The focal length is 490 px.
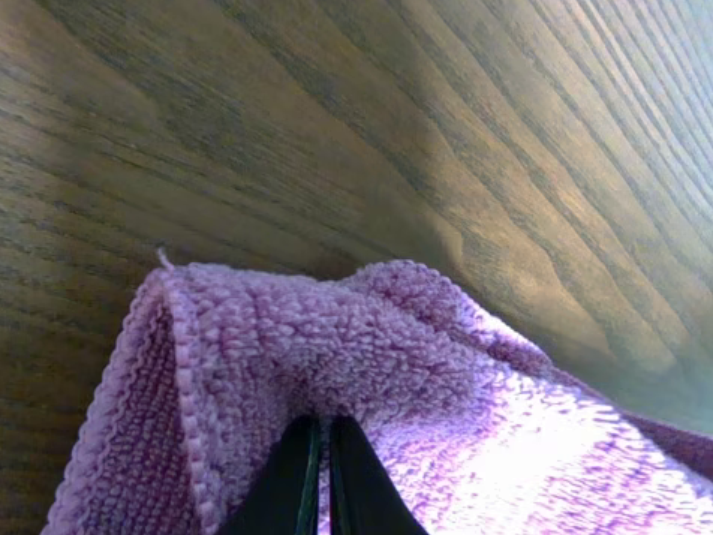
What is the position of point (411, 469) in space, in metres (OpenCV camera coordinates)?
(0.013, 0.048, 0.116)

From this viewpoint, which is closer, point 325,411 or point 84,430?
point 84,430

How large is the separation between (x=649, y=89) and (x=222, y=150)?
0.164m

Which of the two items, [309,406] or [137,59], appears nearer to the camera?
[137,59]

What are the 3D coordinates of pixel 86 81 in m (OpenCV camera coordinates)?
(-0.040, -0.028, 0.069)

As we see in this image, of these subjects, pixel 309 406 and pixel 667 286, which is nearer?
pixel 309 406

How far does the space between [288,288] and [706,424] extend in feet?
0.967

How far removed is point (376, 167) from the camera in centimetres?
10.7

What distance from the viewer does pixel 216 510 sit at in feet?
0.261

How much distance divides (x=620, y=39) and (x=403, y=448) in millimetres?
146

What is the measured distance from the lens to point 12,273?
0.220 ft

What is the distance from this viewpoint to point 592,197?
0.166 meters

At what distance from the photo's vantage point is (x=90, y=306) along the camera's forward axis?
0.074m

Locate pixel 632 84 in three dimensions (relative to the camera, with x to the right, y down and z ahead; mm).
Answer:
(93, -62, 171)

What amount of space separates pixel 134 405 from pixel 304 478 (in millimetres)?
30

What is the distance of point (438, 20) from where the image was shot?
11.1 cm

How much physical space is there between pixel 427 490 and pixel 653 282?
0.144 metres

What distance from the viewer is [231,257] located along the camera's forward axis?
8.9cm

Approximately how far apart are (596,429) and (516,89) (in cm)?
9.9

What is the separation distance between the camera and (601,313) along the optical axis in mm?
183

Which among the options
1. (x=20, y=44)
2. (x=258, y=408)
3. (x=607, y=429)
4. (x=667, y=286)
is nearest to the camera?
(x=20, y=44)

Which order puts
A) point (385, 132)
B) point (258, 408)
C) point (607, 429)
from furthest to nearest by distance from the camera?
point (607, 429), point (385, 132), point (258, 408)

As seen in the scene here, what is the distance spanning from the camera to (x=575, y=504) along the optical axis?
0.157 meters
